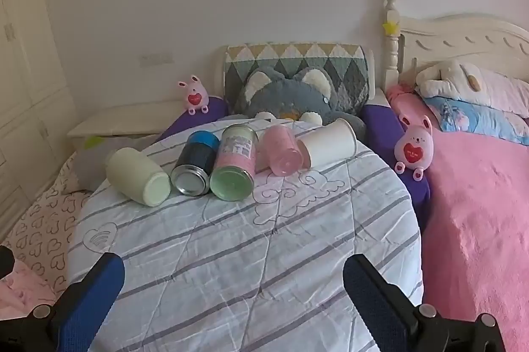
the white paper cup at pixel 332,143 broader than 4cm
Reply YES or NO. YES
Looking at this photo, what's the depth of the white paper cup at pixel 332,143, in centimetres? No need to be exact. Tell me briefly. Estimated at 41cm.
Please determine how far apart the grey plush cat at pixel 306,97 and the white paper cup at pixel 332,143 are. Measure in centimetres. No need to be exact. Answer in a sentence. It comes to 64cm.
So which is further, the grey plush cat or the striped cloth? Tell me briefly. the grey plush cat
